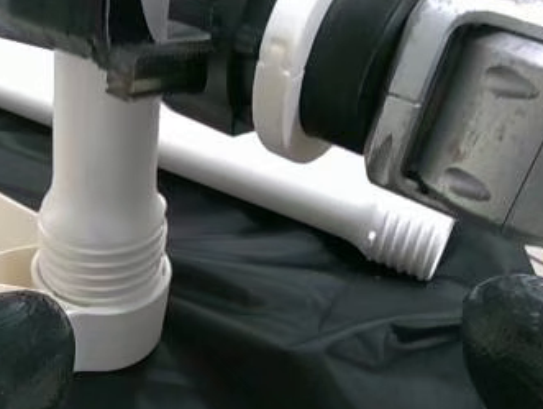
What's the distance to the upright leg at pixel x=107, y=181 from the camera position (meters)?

About 0.216 meters.

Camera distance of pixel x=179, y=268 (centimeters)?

Looks like 31.0 centimeters.

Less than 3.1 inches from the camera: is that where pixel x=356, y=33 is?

no

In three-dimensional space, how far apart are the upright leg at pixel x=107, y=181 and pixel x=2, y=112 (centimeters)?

Approximately 21.5 centimeters.

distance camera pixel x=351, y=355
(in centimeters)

It's about 28.3 centimeters away.

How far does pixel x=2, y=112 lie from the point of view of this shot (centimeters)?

Estimated at 39.5 centimeters.

